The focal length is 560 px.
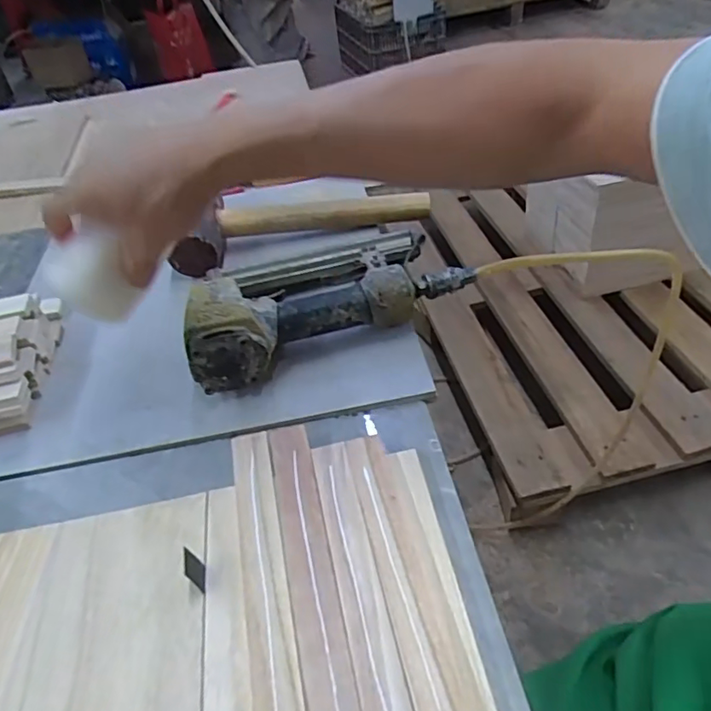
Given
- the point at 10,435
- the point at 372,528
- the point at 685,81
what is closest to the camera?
the point at 685,81

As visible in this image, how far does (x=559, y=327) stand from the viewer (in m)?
1.23

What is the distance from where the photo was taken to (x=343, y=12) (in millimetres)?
2524

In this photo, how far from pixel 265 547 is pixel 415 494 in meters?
0.10

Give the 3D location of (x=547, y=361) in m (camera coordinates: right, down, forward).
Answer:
(0.403, 0.013, 1.173)

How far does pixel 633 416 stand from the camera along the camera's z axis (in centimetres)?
100.8

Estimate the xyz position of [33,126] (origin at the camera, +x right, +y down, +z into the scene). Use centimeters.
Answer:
(-59.3, -42.2, 103.1)

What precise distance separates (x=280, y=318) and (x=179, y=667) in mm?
257

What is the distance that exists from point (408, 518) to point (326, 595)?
71 millimetres

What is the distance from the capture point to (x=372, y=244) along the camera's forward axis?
1.846 ft

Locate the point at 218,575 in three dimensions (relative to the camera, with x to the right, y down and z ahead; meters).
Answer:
(-0.086, 0.138, 0.352)

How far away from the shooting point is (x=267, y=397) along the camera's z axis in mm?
465

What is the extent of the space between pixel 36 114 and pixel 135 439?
0.92 m

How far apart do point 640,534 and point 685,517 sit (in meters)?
0.10

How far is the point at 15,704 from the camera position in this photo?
0.31 meters

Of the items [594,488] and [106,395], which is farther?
[594,488]

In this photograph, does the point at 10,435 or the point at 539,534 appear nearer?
the point at 10,435

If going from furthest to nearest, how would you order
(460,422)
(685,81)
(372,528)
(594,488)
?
(460,422) > (594,488) > (372,528) > (685,81)

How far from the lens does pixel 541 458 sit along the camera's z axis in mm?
1018

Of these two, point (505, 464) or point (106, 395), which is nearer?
point (106, 395)

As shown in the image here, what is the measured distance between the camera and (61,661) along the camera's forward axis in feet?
1.07

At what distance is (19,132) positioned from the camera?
3.344 ft

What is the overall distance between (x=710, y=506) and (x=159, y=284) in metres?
1.05
